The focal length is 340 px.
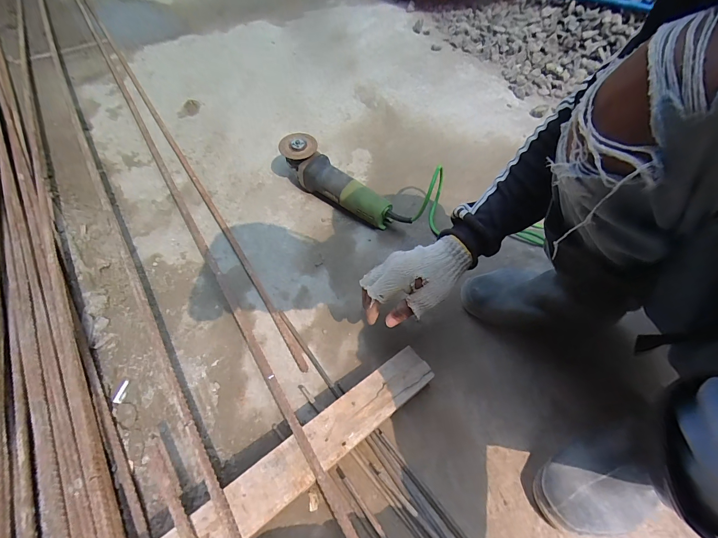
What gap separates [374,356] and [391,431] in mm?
117

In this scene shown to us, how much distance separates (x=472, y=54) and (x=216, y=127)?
91.5cm

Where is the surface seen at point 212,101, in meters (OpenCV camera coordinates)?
(-0.443, -0.506, 1.010)

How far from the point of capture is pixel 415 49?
3.857 feet

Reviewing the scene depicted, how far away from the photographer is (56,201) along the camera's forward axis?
0.73 metres

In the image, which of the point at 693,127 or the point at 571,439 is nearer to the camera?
the point at 693,127

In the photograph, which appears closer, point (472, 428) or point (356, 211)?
point (472, 428)

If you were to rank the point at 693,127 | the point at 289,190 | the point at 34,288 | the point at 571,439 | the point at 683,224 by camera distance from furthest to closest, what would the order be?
the point at 289,190, the point at 34,288, the point at 571,439, the point at 683,224, the point at 693,127

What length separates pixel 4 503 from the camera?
1.387ft

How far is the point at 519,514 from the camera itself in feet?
1.47

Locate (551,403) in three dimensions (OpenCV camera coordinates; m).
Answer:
(0.306, 0.214, 0.531)

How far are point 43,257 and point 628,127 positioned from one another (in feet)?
2.84

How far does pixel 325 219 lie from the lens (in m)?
0.76

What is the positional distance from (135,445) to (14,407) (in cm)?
18.7

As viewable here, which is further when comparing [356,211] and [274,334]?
[356,211]

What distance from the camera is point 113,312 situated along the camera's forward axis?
600mm

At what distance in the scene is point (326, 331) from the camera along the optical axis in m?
0.58

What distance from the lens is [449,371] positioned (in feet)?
1.78

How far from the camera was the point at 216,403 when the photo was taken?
0.51 m

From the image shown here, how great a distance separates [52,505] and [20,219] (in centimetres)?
53.8

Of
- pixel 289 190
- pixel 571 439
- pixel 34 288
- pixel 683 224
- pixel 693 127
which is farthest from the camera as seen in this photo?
pixel 289 190

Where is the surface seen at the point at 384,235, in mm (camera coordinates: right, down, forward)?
(56, -74, 736)

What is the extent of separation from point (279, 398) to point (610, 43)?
4.535ft
